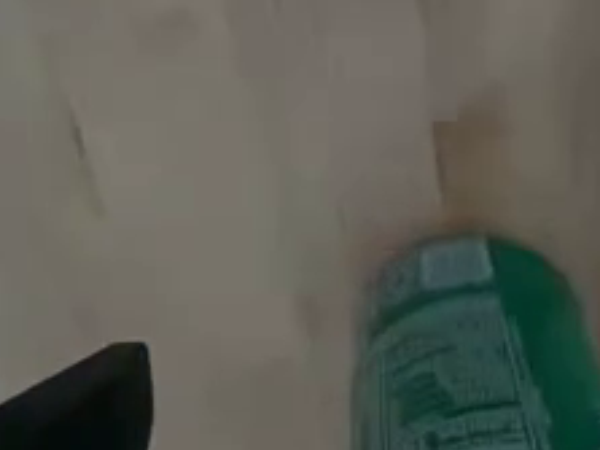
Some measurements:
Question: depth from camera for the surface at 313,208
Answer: 9.6 inches from the camera.

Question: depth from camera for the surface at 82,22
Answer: 8.8 inches from the camera.

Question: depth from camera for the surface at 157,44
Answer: 8.8 inches from the camera.

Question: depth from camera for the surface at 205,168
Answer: 9.4 inches from the camera.

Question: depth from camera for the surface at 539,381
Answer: 7.0 inches from the camera.

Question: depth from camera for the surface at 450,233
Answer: 9.6 inches from the camera.

